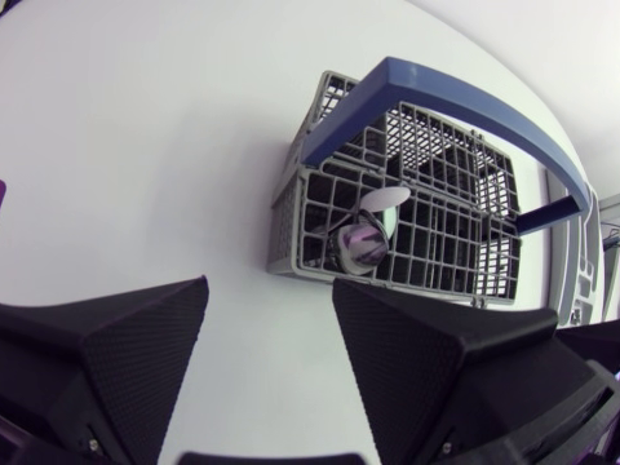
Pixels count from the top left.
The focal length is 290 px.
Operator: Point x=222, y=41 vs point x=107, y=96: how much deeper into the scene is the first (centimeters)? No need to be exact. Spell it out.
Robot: Five centimetres.
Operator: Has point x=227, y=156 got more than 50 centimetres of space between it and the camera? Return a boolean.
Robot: False
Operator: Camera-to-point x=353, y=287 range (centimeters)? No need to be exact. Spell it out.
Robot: Nine centimetres.
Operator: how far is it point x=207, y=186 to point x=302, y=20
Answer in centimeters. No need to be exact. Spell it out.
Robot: Twenty-nine centimetres.
